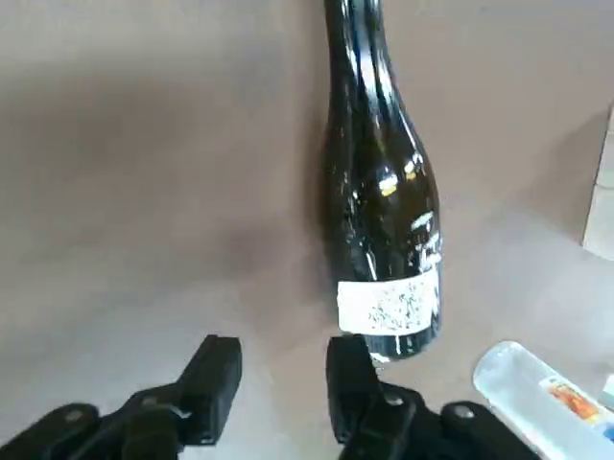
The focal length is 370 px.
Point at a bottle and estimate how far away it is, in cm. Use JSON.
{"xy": [380, 201], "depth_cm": 22.7}
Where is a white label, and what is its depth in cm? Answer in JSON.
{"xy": [397, 307], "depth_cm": 25.5}
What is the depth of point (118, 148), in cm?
21.3
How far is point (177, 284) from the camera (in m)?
0.266
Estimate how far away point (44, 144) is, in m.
0.197
